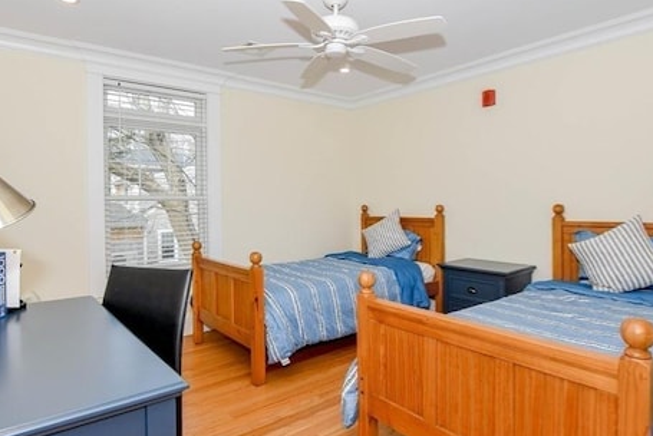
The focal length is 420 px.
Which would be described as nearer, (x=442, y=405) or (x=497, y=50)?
(x=442, y=405)

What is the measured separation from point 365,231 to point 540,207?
66.8 inches

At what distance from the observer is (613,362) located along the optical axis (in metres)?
1.18

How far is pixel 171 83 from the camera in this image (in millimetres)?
3657

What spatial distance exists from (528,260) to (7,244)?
3.88 meters

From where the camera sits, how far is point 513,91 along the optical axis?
3426 millimetres

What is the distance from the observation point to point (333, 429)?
2276 mm

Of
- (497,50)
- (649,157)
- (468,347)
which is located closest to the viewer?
(468,347)

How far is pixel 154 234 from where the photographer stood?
3711mm

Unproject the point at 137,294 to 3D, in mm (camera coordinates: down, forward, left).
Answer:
(332, 1861, 822)

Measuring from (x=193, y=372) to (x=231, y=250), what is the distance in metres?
1.30

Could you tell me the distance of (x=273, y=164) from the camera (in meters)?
4.32

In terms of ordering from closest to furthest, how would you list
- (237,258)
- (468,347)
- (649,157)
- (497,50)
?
(468,347) → (649,157) → (497,50) → (237,258)

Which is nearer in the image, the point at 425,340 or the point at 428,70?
the point at 425,340

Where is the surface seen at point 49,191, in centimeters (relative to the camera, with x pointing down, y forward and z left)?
(-20, 317, 206)

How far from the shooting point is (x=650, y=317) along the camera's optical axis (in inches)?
82.3

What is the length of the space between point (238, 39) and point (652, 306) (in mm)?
3092

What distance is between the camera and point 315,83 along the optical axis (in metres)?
4.16

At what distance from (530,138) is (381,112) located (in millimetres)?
1705

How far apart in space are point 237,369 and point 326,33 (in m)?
2.32

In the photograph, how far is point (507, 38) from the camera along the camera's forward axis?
3027mm

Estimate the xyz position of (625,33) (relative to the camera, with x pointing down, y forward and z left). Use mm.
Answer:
(-1245, 2778, -2015)

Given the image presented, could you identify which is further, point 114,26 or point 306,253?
point 306,253
